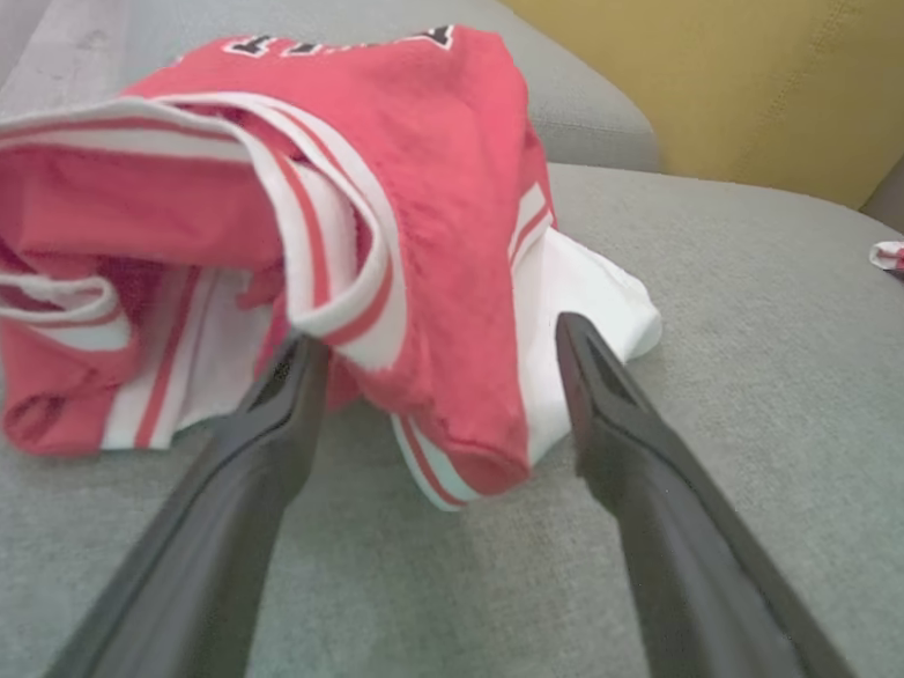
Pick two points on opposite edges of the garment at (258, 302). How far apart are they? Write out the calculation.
Physical size ~ 17.0 cm
Edges: (6, 393), (549, 198)
Size in the image = sqrt((549 - 6)**2 + (393 - 198)**2) = 577 px
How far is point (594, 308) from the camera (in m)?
0.193
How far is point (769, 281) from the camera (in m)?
0.301
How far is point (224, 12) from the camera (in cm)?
52.2
